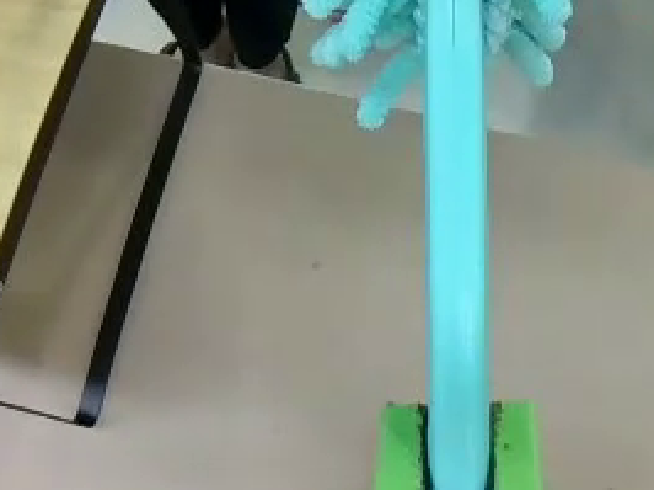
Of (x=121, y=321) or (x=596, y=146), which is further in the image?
(x=596, y=146)

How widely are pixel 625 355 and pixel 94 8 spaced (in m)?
0.31

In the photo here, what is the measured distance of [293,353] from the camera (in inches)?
17.62

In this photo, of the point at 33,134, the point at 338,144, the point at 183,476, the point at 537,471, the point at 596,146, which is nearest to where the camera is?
the point at 537,471

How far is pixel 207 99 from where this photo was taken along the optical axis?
0.48 meters

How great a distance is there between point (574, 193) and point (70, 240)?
27.3 centimetres

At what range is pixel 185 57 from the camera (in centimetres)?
48.1

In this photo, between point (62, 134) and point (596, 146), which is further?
point (596, 146)

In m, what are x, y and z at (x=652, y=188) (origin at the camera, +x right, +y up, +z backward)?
(0.179, 0.030, -0.463)

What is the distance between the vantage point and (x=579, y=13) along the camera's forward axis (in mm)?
1474

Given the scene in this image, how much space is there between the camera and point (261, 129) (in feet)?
1.56

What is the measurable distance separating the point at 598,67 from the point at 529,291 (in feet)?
3.63

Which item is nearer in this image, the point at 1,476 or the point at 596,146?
the point at 1,476

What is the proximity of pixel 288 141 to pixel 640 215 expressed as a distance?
195 millimetres

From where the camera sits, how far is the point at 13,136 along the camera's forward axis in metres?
0.31

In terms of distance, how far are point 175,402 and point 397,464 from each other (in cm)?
33.2

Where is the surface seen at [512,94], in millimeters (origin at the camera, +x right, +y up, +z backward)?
(308, 249, -1438)

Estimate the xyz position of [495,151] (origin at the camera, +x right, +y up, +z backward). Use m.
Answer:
(0.091, 0.050, -0.470)

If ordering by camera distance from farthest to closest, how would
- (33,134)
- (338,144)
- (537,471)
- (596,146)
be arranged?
(596,146) > (338,144) > (33,134) > (537,471)

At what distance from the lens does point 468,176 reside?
0.431ft

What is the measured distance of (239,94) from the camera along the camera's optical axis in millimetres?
481

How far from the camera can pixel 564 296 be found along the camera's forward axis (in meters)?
0.45

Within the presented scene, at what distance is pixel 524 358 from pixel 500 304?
0.101 feet
